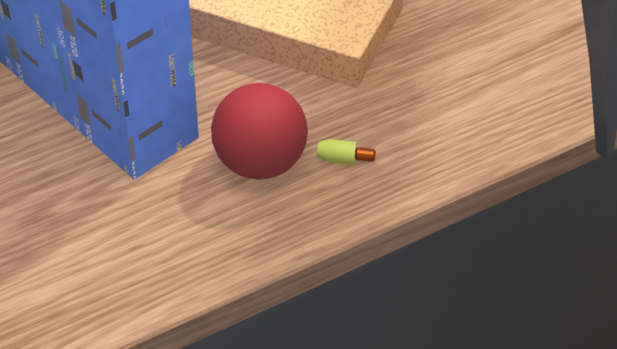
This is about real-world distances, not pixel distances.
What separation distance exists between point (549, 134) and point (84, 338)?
1.173 feet

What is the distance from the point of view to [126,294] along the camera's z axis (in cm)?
75.7

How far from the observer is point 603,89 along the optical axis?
2.185 feet

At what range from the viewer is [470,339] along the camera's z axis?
185.6cm

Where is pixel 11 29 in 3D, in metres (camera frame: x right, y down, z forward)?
(-0.209, -0.102, 0.840)

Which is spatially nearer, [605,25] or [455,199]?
[605,25]

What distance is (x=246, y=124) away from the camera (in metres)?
0.776

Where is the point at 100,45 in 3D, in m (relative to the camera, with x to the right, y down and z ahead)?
(-0.129, -0.080, 0.742)

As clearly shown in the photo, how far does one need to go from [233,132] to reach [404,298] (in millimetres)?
1164

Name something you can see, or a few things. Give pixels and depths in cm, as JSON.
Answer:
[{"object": "plug", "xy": [343, 152], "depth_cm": 82.2}]

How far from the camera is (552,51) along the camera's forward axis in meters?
0.914

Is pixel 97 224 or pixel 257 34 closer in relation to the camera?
pixel 97 224

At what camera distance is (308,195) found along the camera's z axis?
814mm

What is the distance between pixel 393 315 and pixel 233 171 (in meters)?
1.119

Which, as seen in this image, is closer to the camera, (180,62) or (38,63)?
(180,62)

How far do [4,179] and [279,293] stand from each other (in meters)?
0.207

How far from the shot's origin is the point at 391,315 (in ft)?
6.176

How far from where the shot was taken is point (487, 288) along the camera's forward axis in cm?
192.0
